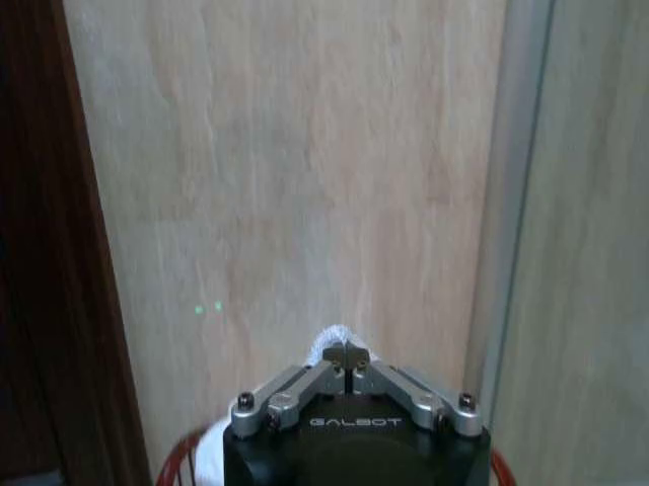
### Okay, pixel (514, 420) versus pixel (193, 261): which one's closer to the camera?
pixel (193, 261)

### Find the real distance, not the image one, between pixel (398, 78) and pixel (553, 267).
around 0.336 m

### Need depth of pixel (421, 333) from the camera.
around 0.501 m

